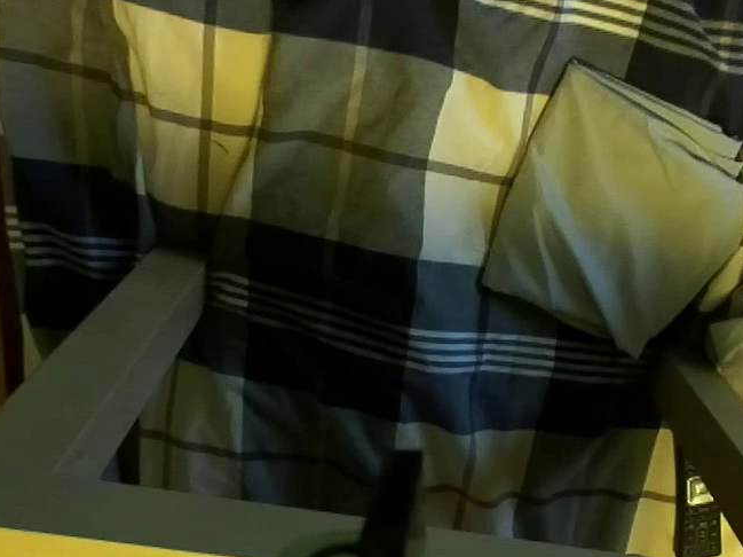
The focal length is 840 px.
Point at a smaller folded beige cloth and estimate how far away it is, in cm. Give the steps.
Pixel: (624, 210)
Edges: (570, 324), (674, 108)
Size in the image = √((674 − 570)² + (324 − 108)²) = 240 px
Real size ≈ 20.1 cm
Distance = focal length × real size ÷ size in the image = 840 × 20.1 ÷ 240 = 70.3 cm
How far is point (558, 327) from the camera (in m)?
0.77
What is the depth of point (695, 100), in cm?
69.0
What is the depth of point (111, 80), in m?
0.67
